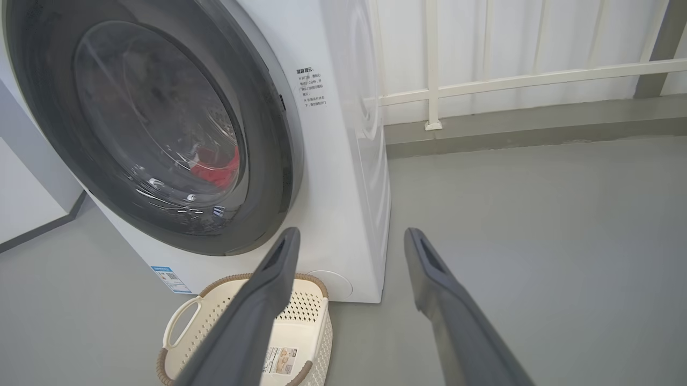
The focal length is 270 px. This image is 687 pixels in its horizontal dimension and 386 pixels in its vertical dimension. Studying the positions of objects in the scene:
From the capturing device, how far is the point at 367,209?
44.6 cm

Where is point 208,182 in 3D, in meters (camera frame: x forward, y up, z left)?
(0.522, 0.021, 0.264)

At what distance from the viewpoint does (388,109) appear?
3.624 ft

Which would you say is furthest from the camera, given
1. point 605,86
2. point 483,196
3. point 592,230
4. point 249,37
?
point 605,86

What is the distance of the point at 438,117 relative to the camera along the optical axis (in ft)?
3.687

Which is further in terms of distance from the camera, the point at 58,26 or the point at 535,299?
the point at 535,299

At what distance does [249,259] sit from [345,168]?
0.308 m

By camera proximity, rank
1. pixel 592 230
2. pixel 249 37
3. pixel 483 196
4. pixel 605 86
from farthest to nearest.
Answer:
pixel 605 86, pixel 483 196, pixel 592 230, pixel 249 37

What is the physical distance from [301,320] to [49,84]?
0.586 m

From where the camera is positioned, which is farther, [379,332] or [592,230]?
[592,230]

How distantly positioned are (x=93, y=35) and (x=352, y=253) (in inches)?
19.53

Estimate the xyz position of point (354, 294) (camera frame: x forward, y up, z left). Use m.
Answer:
(0.541, -0.208, -0.026)

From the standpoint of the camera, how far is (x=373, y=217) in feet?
1.627

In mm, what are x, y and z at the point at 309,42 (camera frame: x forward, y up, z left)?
(293, 169, 36)

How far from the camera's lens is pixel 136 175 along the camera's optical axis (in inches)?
18.97

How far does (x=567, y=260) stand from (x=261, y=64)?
2.304ft

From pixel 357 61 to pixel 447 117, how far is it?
0.838m

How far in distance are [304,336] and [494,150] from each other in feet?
3.083

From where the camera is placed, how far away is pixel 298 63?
0.309 metres

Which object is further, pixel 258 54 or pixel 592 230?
pixel 592 230

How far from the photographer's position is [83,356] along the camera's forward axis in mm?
598

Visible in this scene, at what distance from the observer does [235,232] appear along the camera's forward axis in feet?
1.421

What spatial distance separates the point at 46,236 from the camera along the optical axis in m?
1.240
